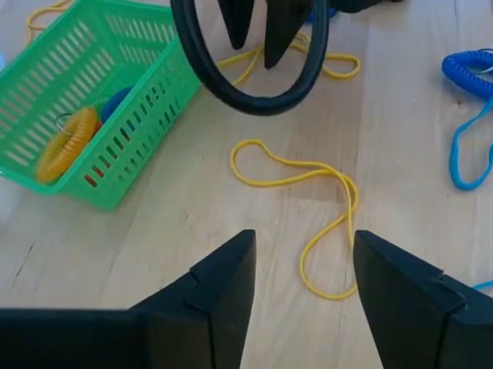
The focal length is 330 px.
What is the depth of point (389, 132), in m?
0.224
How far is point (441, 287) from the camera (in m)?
0.068
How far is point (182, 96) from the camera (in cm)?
24.9
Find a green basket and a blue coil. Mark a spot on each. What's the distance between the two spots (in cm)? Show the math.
Green basket: at (107, 50), depth ≈ 28.3 cm
Blue coil: at (479, 59), depth ≈ 22.9 cm
Difference across the image ≈ 28.7 cm
Depth difference = 28.3 − 22.9 = 5.4 cm
Distance = √(difference across the image² + depth difference²) = √(28.7² + 5.4²) = 29.2 cm
